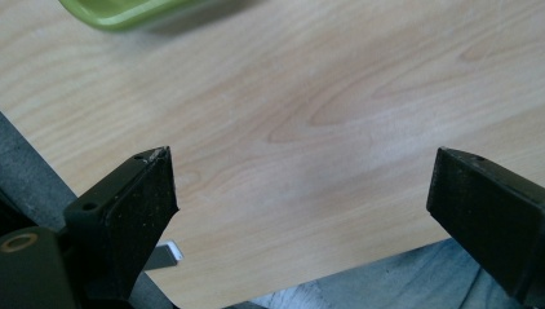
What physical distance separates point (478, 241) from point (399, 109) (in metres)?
0.103

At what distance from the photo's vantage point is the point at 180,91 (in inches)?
6.52

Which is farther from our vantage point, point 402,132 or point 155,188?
point 402,132

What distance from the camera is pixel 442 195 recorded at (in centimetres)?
9.4

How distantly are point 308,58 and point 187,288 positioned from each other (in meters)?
0.207

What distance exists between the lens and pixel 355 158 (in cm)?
18.0

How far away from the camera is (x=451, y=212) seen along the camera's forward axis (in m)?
0.090

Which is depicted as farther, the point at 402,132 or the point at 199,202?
the point at 199,202

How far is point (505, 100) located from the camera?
16.1 cm

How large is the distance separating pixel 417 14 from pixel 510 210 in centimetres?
11.7

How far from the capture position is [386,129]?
0.562 feet

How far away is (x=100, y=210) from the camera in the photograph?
61mm

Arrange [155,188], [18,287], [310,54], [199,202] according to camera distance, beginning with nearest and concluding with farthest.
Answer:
1. [18,287]
2. [155,188]
3. [310,54]
4. [199,202]

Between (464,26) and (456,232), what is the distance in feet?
0.384

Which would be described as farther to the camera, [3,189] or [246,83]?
[3,189]

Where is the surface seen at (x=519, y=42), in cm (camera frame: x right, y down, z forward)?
(13.2, -6.0, 14.8)

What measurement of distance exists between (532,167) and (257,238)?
18.9 centimetres

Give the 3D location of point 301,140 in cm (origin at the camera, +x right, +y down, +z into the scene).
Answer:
(1.8, -0.9, 17.6)

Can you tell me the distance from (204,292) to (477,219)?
0.725 feet

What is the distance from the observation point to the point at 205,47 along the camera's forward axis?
155 millimetres

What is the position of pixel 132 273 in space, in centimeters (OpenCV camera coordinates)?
(-3.6, 3.0, 7.1)

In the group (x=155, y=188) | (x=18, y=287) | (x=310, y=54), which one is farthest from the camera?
(x=310, y=54)

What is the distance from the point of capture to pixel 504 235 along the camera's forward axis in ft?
0.228
